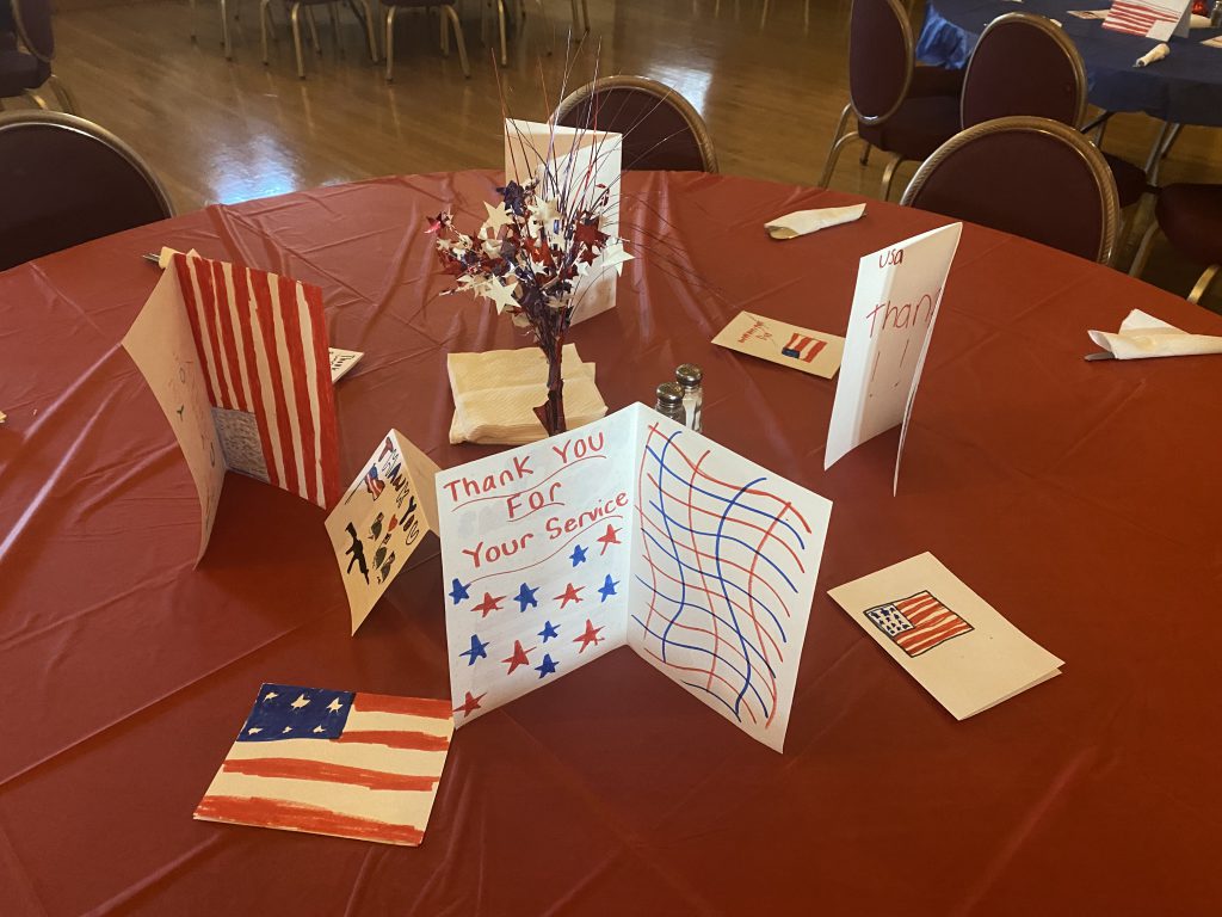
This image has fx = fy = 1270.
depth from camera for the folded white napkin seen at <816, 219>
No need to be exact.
60 inches
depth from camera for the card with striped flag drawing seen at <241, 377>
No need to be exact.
40 inches
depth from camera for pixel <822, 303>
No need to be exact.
54 inches
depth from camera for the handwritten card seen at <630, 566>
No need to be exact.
36 inches
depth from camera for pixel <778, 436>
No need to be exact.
45 inches
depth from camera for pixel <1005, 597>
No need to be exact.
39 inches
